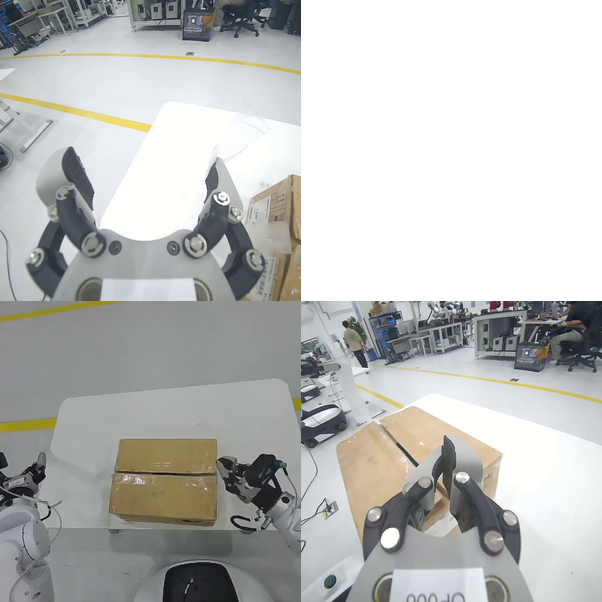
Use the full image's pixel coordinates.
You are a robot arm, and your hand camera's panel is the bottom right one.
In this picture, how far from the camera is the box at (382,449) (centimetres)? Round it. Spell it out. Twenty-nine centimetres.
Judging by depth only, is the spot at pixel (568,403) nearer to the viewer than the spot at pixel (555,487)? Nope.
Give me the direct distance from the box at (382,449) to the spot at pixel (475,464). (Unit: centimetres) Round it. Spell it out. Twenty-five centimetres.
